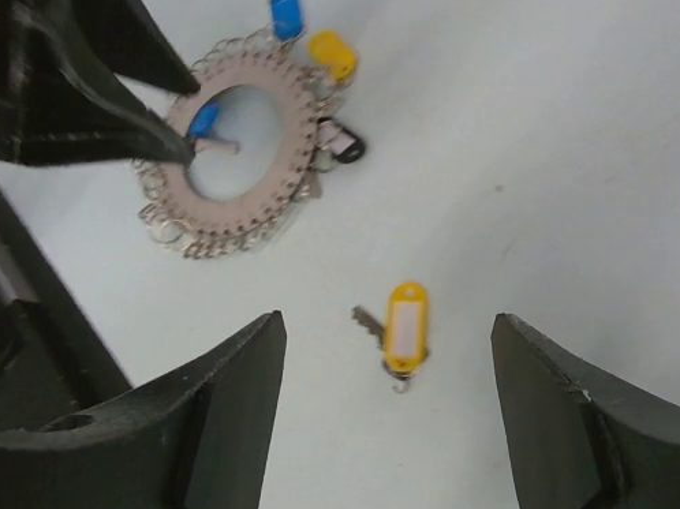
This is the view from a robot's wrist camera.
sideways offset of the blue key @ (287, 21) from fingertips	7.4 centimeters to the left
the yellow-capped key @ (327, 48) forward separation from the gripper tips along the approach axis	26.2 centimeters
the yellow-capped key @ (327, 48) lateral position vs fingertips	4.4 centimeters to the left
jaw tips to the blue key @ (287, 21) forward along the gripper's pointing direction	29.6 centimeters
